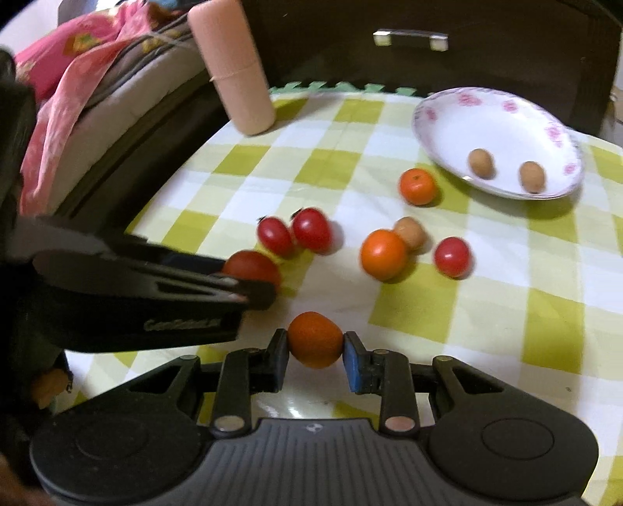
A robot computes the horizontal offset from the tomato @ (453, 255) to the pink ribbed cylinder @ (241, 64) in image pixels, with x increasing rightward. Is that offset positive or negative? Answer: negative
If the picture were flipped upside down, would the orange @ (314, 339) be above the pink ribbed cylinder @ (241, 64)? Answer: yes
From the camera's view, does putting your hand on the right side of the tomato @ (453, 255) and pushing move the tomato @ (453, 255) toward the pink ribbed cylinder @ (241, 64)? Answer: yes
If a depth map placed the pink ribbed cylinder @ (241, 64) at the distance where the orange @ (314, 339) really is, would the mapped distance for the pink ribbed cylinder @ (241, 64) be too low or too high? Answer: too low
In a list sorted by increasing x-coordinate, would an object exactly at the image centre come before or after the white flowered plate @ (455, 122)? Answer: before
